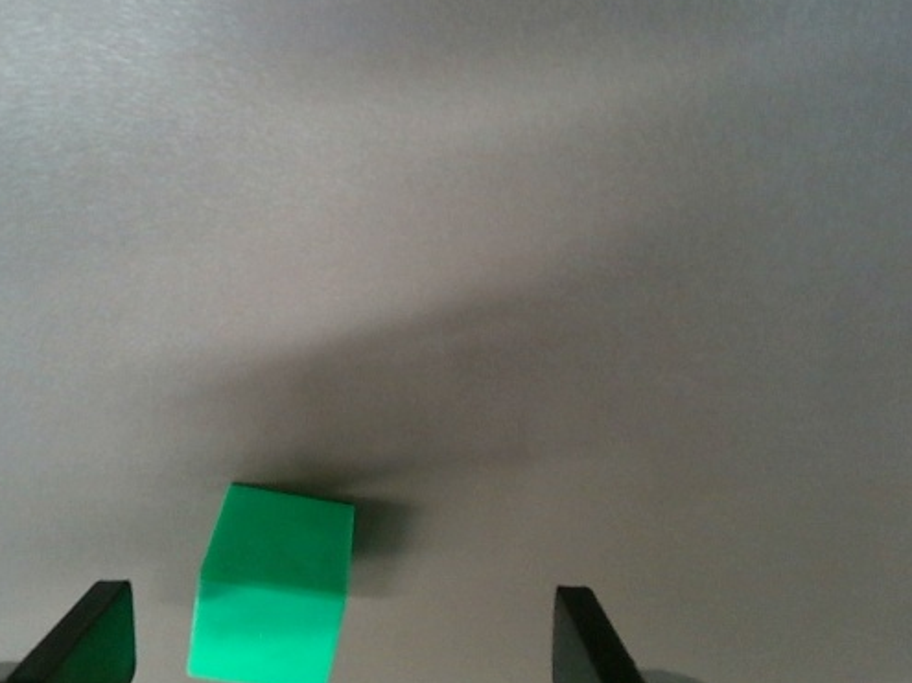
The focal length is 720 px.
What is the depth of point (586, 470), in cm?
18.1
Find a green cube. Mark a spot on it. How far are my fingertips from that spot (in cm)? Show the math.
Where the fingertips would meet: pixel (344, 630), depth: about 16.4 cm
Green cube: pixel (275, 578), depth: about 16.6 cm
Ahead = object depth - fingertip depth = 16.6 - 16.4 = 0.2 cm
Right of the fingertips: about -1.6 cm
Down from the fingertips: about -1.1 cm
Distance = sqrt(ahead^2 + right^2 + down^2) = sqrt(0.2^2 + (-1.6)^2 + (-1.1)^2) = 2.0 cm
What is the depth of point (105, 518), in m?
0.192
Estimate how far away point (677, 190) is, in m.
0.149
